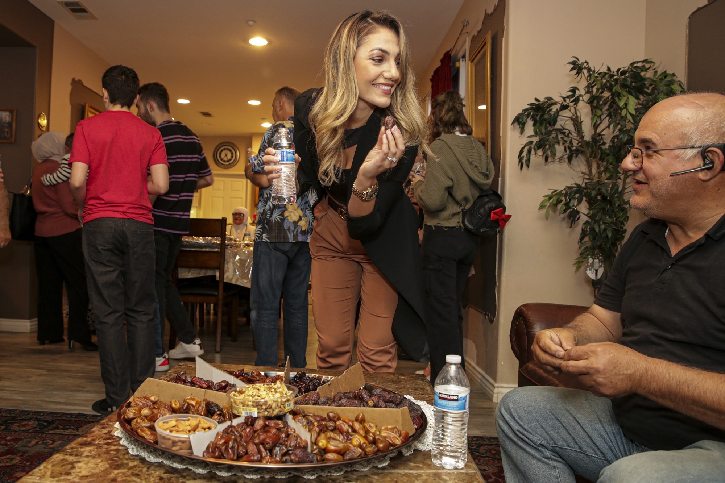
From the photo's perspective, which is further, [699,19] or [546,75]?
[546,75]

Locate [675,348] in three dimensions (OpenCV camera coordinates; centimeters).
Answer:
(66, 23, 115)

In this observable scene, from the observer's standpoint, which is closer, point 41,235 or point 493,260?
point 493,260

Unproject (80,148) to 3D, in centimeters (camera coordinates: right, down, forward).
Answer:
(-121, -40, 233)

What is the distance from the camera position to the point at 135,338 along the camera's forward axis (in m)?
2.57

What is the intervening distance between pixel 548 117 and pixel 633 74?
40 centimetres

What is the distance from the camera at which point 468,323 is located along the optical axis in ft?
12.5

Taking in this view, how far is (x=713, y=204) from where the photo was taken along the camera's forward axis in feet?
3.88

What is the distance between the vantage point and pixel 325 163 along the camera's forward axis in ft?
5.12

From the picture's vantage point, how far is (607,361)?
1011 mm

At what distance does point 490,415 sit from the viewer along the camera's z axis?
270 cm

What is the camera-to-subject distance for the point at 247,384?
1.22 meters

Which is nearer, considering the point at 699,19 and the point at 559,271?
the point at 699,19

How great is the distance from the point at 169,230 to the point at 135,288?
2.29ft

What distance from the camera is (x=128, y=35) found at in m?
5.22

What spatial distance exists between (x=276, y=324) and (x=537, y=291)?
1427 millimetres

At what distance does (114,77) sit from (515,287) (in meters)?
2.26

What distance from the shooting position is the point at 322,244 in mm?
1747

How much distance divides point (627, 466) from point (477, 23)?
3293mm

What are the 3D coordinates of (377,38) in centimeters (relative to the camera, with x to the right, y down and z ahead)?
(4, -57, 151)

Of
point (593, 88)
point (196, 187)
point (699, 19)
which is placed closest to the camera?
point (699, 19)

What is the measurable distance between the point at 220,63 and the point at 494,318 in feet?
14.8

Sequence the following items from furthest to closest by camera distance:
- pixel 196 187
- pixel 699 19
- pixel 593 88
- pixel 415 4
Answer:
pixel 415 4 > pixel 196 187 > pixel 593 88 > pixel 699 19
